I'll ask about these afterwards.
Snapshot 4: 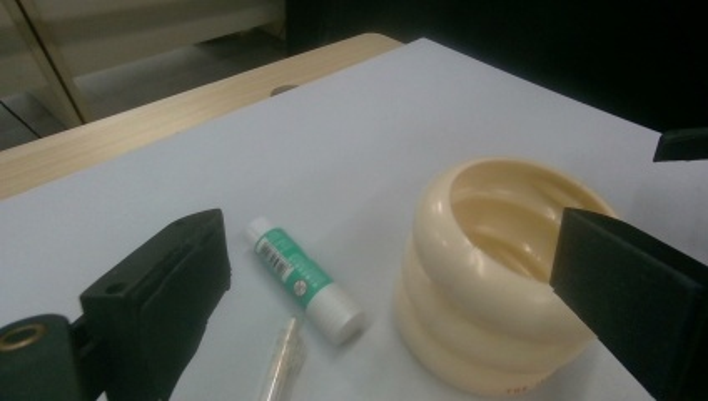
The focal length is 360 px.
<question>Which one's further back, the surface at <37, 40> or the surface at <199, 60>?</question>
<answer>the surface at <199, 60></answer>
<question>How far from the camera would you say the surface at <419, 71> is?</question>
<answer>47.9 cm</answer>
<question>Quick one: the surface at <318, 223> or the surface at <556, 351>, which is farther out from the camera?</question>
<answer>the surface at <318, 223></answer>
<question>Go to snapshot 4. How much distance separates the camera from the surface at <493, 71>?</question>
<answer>49.8 cm</answer>
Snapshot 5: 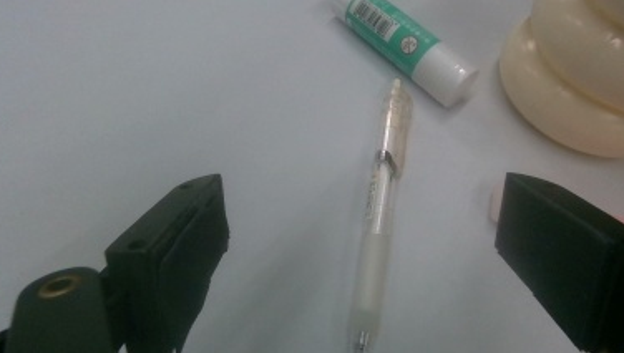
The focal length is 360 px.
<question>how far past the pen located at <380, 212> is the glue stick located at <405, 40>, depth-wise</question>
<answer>2.7 cm</answer>
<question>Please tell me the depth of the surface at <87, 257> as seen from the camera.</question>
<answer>14.8 cm</answer>
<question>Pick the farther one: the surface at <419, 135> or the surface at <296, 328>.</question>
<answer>the surface at <419, 135></answer>
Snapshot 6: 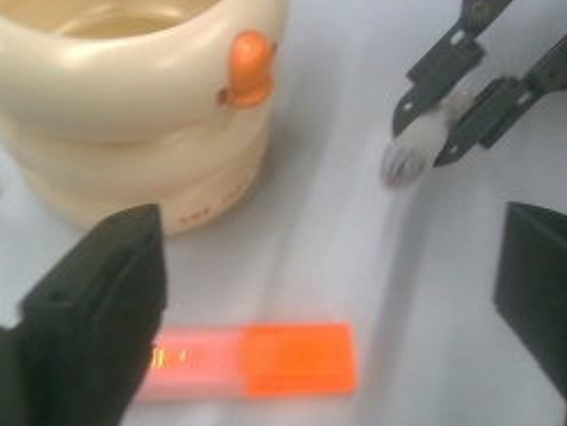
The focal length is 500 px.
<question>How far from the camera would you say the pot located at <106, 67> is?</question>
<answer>12.0 cm</answer>
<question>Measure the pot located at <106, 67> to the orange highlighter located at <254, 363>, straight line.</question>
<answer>10.6 cm</answer>
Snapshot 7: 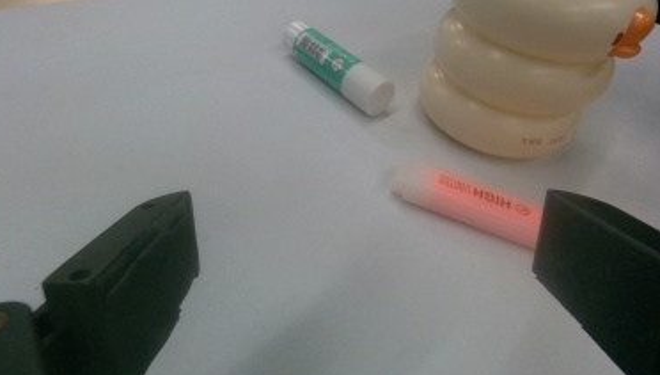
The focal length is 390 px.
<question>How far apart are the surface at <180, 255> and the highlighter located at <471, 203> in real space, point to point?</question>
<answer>15.0 cm</answer>
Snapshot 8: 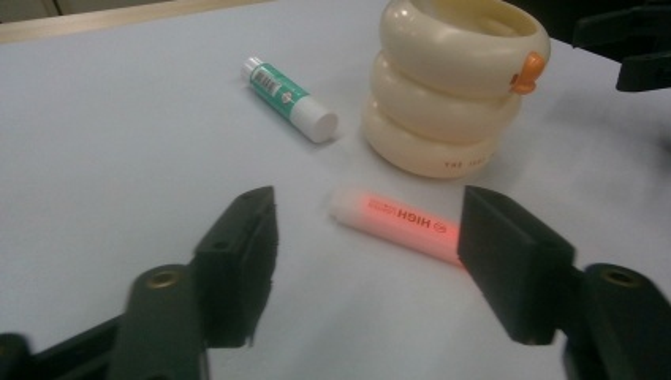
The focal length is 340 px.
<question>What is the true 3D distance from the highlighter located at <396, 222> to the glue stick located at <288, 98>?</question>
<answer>12.4 cm</answer>
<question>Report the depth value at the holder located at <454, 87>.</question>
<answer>18.8 cm</answer>
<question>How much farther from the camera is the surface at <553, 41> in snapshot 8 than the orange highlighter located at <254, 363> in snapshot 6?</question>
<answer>29.8 cm</answer>
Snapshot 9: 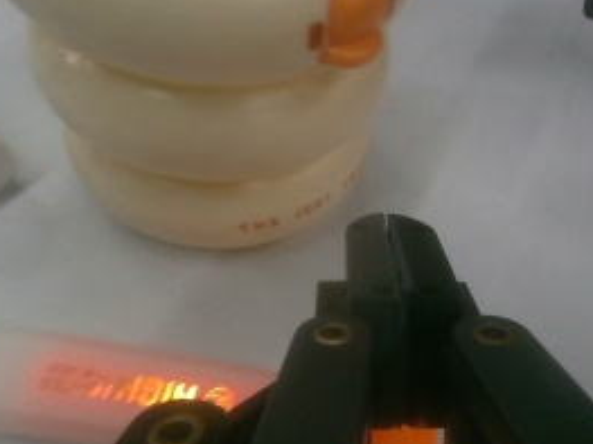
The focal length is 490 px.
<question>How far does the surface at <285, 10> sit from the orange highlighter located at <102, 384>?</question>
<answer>9.7 cm</answer>
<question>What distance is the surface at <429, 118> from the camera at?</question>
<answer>21.5 cm</answer>
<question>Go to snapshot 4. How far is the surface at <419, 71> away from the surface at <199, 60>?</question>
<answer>169.6 cm</answer>
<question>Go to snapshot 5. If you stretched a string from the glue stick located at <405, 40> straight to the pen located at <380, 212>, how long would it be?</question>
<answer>9.7 cm</answer>
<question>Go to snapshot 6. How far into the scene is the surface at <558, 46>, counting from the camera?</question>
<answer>15.7 cm</answer>
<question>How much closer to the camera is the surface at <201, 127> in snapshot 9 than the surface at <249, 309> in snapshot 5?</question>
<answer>2.6 cm</answer>
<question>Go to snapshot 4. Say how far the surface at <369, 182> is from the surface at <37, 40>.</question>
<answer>130.6 cm</answer>
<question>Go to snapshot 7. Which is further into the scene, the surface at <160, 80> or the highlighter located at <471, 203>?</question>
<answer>the surface at <160, 80></answer>
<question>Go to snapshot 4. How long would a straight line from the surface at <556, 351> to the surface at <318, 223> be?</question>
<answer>17.6 cm</answer>
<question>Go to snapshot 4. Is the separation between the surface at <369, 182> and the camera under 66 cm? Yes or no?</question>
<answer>yes</answer>
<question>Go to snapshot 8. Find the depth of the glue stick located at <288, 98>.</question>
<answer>25.2 cm</answer>
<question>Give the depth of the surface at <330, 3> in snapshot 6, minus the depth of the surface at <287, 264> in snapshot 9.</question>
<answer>11.5 cm</answer>
